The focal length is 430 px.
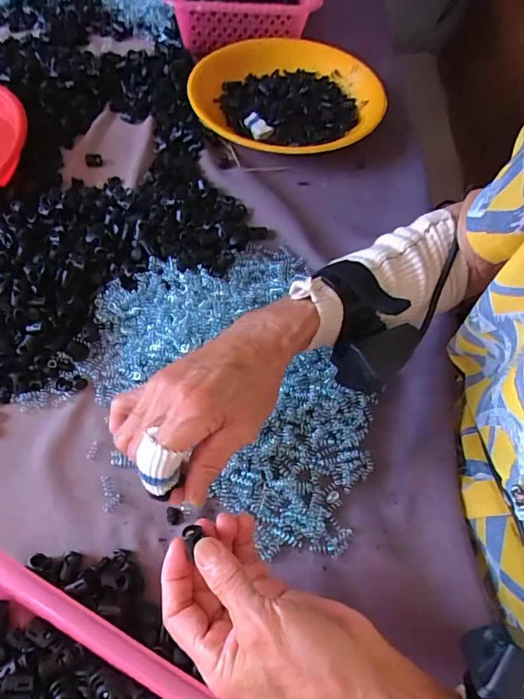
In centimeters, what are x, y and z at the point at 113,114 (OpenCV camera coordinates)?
(-20.3, -31.5, 57.4)

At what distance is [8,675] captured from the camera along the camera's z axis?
240 mm

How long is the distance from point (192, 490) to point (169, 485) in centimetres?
1.8

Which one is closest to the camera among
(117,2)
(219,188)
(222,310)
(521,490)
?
(521,490)

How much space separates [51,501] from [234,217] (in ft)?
1.139

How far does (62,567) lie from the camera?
0.971 feet

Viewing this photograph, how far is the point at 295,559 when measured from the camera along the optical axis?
0.324 meters

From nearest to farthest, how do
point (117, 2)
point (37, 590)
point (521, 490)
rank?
point (37, 590) < point (521, 490) < point (117, 2)

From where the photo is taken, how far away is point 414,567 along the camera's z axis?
1.065ft

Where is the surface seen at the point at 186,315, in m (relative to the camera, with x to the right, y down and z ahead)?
(-0.072, -0.030, 0.389)

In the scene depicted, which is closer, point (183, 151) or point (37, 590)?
point (37, 590)

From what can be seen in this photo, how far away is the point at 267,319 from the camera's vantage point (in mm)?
273

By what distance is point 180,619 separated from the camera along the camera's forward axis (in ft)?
0.755

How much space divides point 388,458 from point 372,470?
0.017m

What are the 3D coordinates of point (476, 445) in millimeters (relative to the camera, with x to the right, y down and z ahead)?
(160, 74, 346)

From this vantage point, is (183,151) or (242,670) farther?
(183,151)

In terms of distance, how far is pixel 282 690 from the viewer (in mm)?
200

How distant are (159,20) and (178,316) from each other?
0.578m

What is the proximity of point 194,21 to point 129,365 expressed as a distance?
52.0 cm

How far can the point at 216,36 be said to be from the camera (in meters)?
0.641

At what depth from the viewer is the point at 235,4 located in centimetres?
59.1

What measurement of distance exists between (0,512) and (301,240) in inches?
15.37

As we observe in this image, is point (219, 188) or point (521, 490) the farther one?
point (219, 188)
